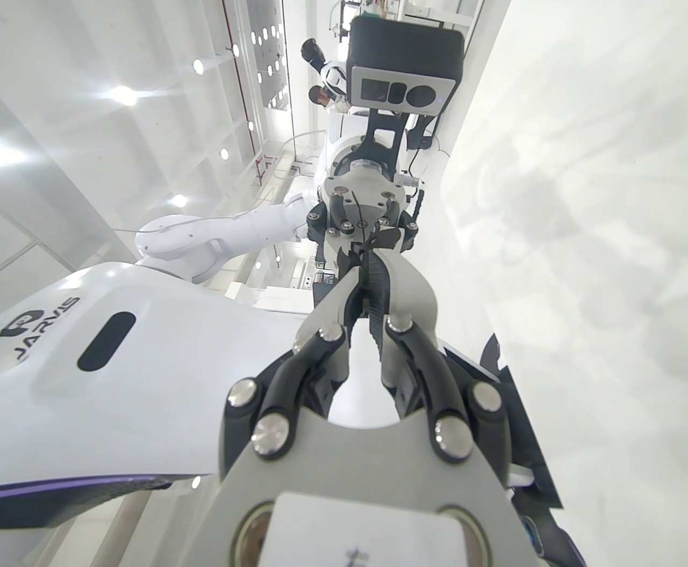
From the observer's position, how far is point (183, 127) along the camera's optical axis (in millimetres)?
4442

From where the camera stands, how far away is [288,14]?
492.4cm

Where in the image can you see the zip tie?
(360, 211)

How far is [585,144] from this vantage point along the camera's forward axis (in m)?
0.229

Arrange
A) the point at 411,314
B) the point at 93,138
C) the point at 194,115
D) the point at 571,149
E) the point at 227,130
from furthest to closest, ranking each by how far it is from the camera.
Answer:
the point at 227,130, the point at 194,115, the point at 93,138, the point at 571,149, the point at 411,314

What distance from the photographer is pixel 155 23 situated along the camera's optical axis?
146.66 inches

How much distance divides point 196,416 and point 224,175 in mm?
6329

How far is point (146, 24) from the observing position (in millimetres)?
3621

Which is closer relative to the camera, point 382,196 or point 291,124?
point 382,196

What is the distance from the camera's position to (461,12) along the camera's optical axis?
2.094 m

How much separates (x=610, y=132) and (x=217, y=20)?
7157 millimetres

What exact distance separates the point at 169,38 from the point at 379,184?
618.7 cm

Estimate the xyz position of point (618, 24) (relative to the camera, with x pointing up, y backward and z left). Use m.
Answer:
(0.213, -0.208, -0.224)

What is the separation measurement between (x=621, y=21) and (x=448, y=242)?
6.356 ft

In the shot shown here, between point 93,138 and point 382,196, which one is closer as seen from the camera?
point 382,196

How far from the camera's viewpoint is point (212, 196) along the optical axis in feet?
17.207

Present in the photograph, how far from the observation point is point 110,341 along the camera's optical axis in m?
0.279

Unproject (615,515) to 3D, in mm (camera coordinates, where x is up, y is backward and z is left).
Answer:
(-183, -172, -183)
